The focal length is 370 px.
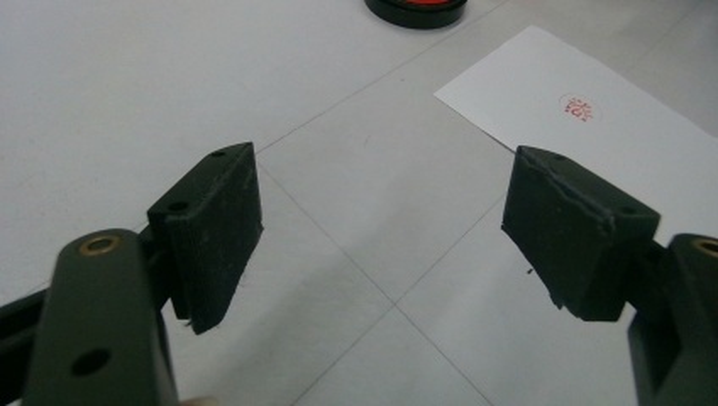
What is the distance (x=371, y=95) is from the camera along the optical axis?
197mm

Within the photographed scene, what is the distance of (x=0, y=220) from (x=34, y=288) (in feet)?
0.118

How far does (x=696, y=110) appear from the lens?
0.210 meters

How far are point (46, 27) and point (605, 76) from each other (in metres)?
0.325

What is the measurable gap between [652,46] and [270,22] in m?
0.248

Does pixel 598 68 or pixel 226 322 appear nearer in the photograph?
pixel 226 322

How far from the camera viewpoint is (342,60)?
0.210 metres

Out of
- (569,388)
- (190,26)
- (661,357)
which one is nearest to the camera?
(661,357)

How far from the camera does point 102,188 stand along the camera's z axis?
155 mm

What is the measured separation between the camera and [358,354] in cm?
13.0

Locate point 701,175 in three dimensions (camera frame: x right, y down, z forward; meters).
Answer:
(0.174, -0.014, 0.185)

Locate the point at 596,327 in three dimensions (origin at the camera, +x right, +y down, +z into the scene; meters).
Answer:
(0.092, 0.048, 0.141)

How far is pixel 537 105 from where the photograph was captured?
203mm

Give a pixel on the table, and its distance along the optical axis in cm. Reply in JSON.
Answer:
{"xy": [170, 83], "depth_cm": 19.0}

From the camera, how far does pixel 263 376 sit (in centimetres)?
12.3

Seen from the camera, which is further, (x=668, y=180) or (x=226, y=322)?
(x=668, y=180)

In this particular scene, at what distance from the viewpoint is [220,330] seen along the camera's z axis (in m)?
0.130

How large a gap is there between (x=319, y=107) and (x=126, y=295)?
14.6 cm
